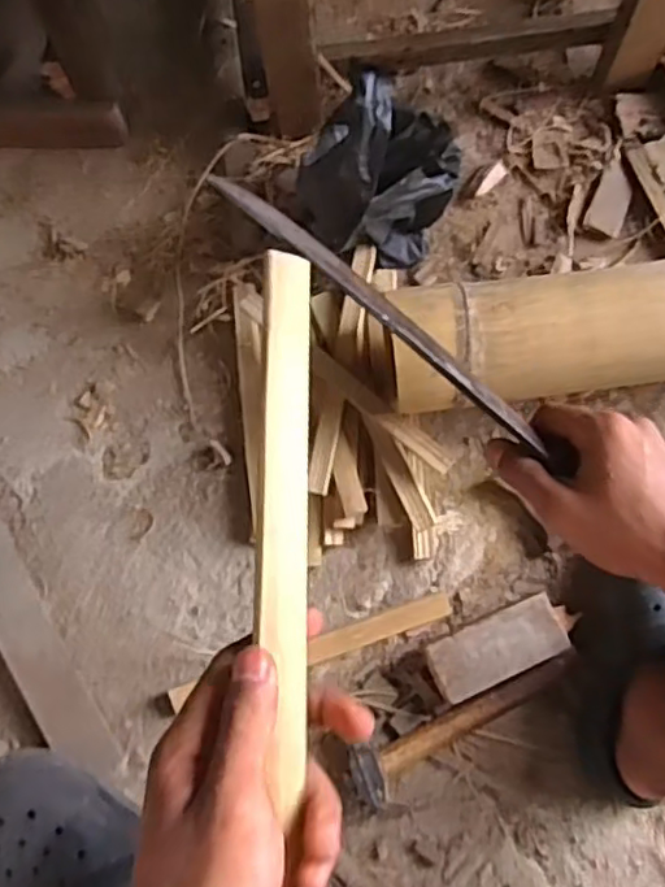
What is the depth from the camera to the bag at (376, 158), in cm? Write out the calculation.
Opposite edges: (425, 110), (340, 255)
True span across the view ≈ 16.4 cm
Span in the image = √((425 - 340)² + (255 - 110)²) = 168 px
Focal length ≈ 770 px
Depth = focal length × true span / span in the image = 770 × 16.4 / 168 = 75.2 cm
